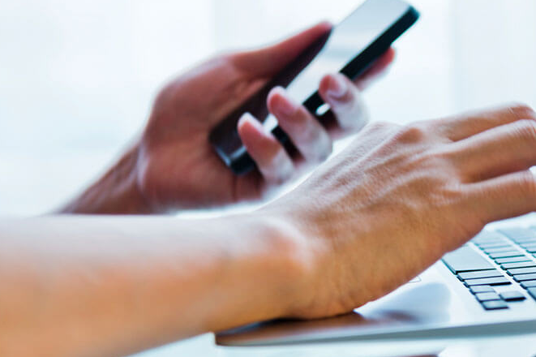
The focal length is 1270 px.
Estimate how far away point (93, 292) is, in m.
0.346
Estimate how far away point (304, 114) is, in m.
0.576
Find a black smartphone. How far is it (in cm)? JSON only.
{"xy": [314, 65], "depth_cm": 59.5}
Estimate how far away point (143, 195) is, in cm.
65.8
